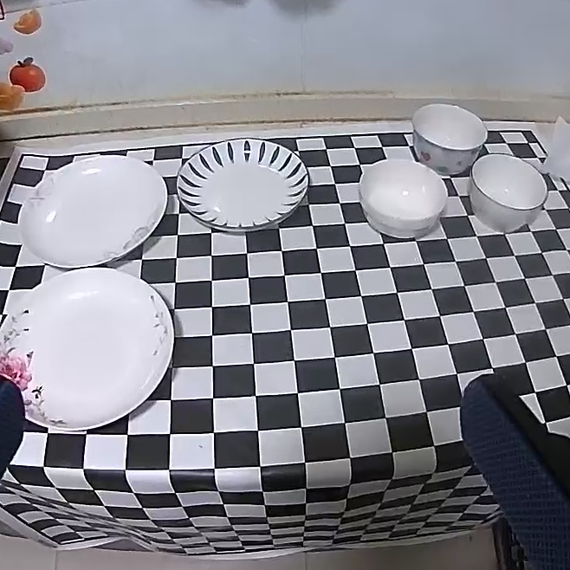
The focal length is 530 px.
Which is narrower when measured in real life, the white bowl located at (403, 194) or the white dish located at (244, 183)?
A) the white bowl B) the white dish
A
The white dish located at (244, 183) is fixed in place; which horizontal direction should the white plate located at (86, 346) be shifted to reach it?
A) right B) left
A
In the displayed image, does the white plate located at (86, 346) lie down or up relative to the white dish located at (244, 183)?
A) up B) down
B
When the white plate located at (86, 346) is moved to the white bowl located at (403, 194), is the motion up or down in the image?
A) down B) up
B
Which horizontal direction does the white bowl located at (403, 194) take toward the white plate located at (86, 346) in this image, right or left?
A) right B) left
B
